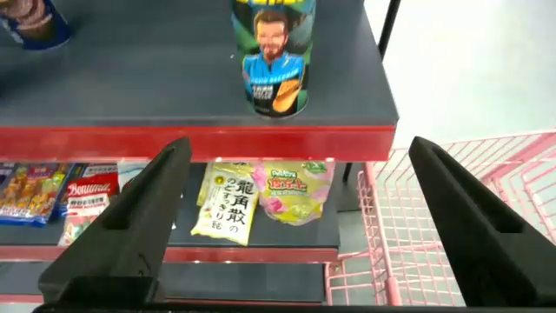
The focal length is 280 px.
| the point at (261, 255) distance from lens | 25.5 in |
| the point at (16, 236) distance from lens | 26.4 in |
| the point at (441, 206) distance from lens | 4.0 in |
| the point at (23, 54) distance from lens | 14.9 in |
| the point at (510, 26) distance from lens | 79.8 in |
| the point at (416, 109) distance from lens | 65.1 in |
| the point at (23, 54) / the point at (441, 206) distance | 20.0 in |
